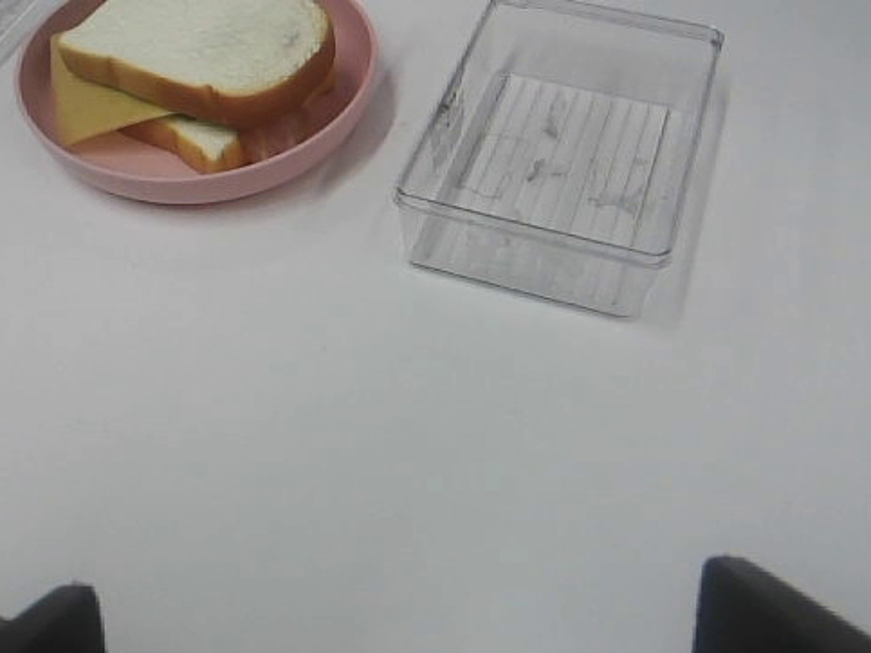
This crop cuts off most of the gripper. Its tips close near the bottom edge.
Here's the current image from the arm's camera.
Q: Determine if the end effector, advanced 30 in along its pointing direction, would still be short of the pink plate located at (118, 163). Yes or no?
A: No.
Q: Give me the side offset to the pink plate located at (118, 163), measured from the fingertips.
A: Left 139 mm.
